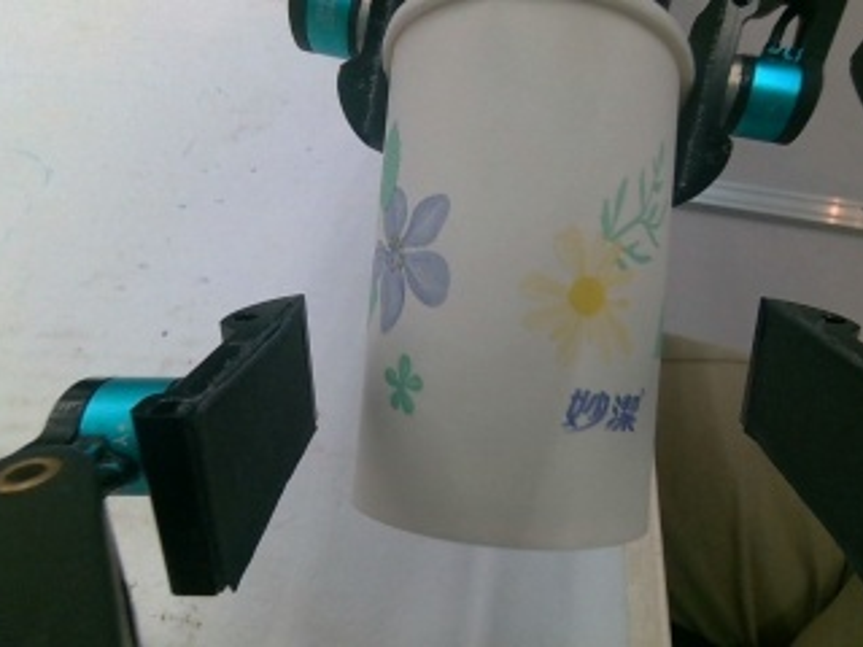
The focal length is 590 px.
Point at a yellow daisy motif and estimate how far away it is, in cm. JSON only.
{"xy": [581, 300], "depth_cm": 7.2}
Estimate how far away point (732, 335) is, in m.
1.038
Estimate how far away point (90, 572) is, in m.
0.060
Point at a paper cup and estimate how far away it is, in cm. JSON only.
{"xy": [519, 270], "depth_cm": 7.0}
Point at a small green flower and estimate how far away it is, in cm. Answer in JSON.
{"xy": [403, 386], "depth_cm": 7.5}
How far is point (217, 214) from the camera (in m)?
0.302
